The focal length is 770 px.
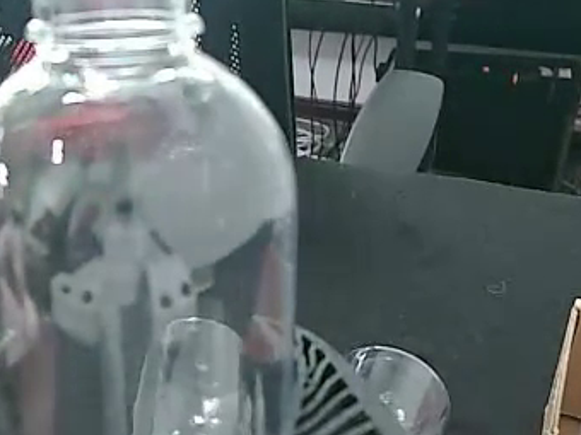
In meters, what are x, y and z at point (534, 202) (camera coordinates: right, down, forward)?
(0.155, -0.010, 0.531)

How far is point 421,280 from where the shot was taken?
1.503 feet

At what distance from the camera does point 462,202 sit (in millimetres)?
529

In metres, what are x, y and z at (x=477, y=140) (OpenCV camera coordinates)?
(0.439, -0.184, 1.932)

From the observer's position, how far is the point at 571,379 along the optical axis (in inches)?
14.20

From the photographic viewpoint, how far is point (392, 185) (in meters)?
0.544

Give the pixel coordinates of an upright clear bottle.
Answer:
[123, 272]

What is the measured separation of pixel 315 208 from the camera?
0.518 metres

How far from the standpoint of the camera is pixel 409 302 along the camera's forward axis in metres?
0.442

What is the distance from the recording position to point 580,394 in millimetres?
363

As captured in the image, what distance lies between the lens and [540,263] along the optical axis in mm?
475
